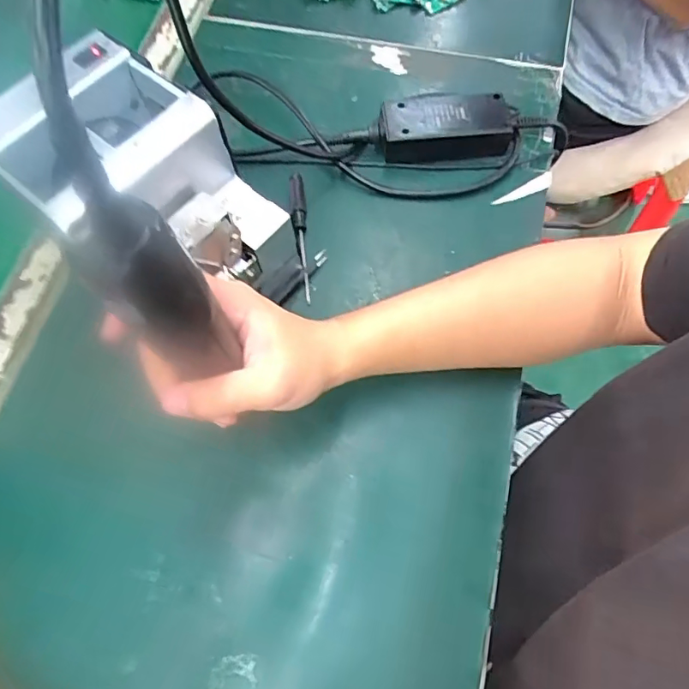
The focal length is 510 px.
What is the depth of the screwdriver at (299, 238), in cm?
45.0
